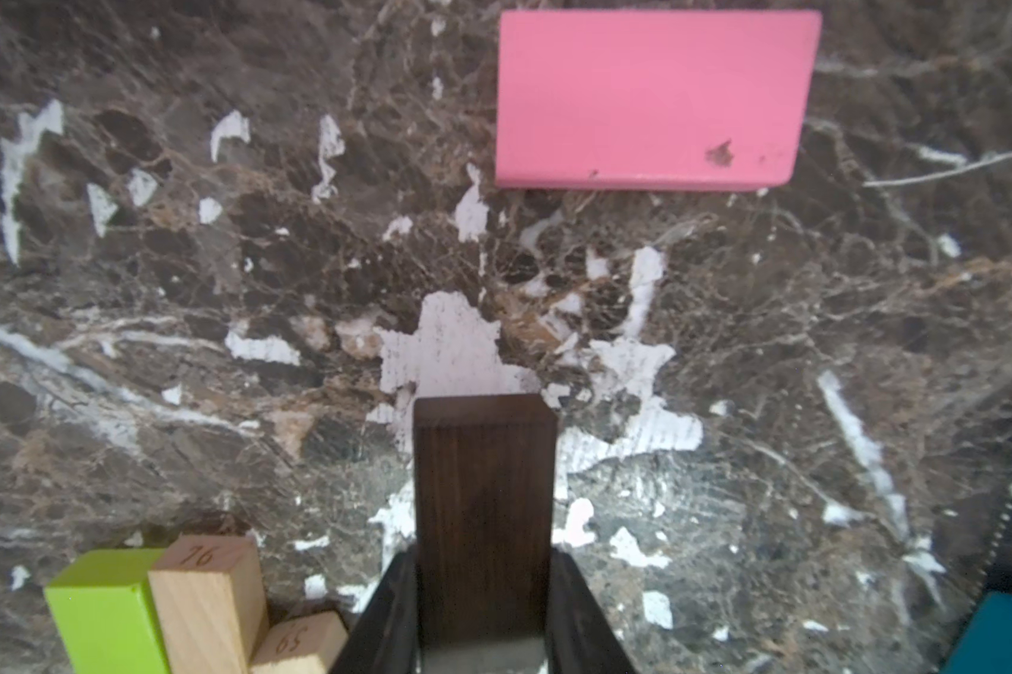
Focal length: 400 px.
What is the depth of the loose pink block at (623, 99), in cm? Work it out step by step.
True size ≈ 6.0 cm
Edge pixels: (497, 99), (807, 101)
Size in the image = √((807 - 497)² + (101 - 99)²) = 310 px
Depth = focal length × true size / size in the image = 400 × 6.0 / 310 = 7.7 cm
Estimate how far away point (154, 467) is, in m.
0.12
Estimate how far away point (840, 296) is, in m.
0.10
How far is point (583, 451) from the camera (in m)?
0.12
